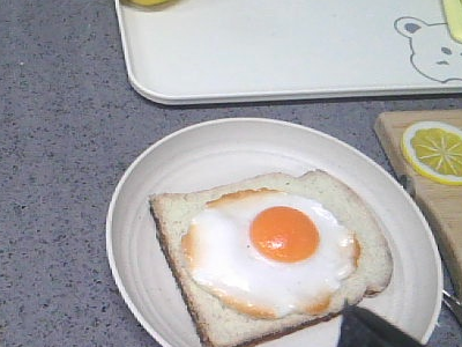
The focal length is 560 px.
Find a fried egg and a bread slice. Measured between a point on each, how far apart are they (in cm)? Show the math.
Fried egg: pixel (267, 250), depth ≈ 33.1 cm
Bread slice: pixel (225, 331), depth ≈ 30.8 cm
Offset across the image ≈ 5.0 cm
Depth offset = 33.1 − 30.8 = 2.3 cm
Total distance = √(offset across the image² + depth offset²) = √(5.0² + 2.3²) = 5.5 cm
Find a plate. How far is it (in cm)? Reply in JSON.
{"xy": [213, 153], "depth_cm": 39.5}
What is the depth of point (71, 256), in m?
0.348
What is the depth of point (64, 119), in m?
0.417
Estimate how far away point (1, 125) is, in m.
0.408
